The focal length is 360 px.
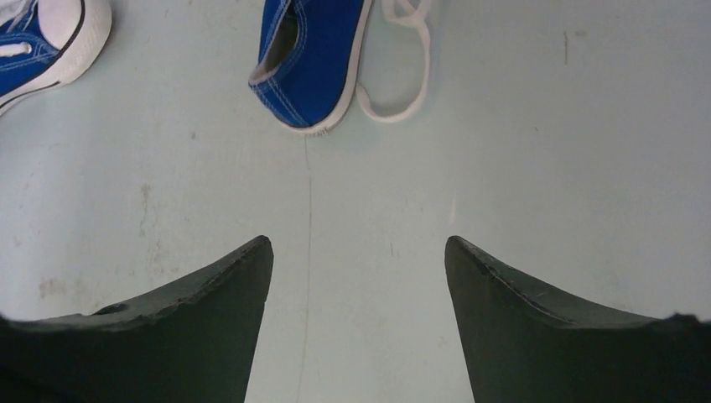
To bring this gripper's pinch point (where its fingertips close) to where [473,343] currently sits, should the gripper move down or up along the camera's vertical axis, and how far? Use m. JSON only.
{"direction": "down", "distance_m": 0.027}

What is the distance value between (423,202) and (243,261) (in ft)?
0.594

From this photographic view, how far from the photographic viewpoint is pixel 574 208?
0.247 m

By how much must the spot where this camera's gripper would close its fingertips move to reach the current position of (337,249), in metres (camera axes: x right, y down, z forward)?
(-0.016, 0.020, 0.137)

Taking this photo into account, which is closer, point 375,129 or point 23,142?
point 375,129

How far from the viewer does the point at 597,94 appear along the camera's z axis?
25.1cm

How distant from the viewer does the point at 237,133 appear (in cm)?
32.1

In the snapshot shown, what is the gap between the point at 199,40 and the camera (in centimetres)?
34.3

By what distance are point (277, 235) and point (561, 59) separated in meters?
0.254

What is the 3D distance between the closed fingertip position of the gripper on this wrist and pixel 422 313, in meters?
0.140

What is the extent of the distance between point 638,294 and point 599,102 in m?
0.131

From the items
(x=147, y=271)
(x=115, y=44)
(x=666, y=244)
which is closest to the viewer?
(x=666, y=244)

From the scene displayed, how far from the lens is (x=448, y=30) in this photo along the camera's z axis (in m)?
0.282

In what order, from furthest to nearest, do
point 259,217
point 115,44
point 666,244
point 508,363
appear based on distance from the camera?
point 115,44 > point 259,217 > point 666,244 > point 508,363

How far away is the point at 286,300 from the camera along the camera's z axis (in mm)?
293

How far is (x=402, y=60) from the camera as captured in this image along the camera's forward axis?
0.289 meters

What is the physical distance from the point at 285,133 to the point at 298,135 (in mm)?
12

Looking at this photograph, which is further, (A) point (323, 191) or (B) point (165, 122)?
(B) point (165, 122)

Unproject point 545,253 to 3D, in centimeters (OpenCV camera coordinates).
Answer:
(12.9, 3.5, 24.8)

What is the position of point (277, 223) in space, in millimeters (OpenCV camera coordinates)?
(-68, 18, 302)

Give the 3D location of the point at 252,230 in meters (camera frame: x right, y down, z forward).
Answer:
(-0.090, 0.024, 0.307)

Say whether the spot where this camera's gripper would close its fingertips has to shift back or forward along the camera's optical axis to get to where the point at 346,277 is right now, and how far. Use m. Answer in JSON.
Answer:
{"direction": "forward", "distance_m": 0.133}

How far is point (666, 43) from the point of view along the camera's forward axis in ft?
0.798

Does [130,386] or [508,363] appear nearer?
[130,386]

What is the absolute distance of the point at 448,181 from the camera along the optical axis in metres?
0.270

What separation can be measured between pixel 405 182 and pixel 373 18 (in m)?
0.142

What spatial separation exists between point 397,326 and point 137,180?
0.909 ft
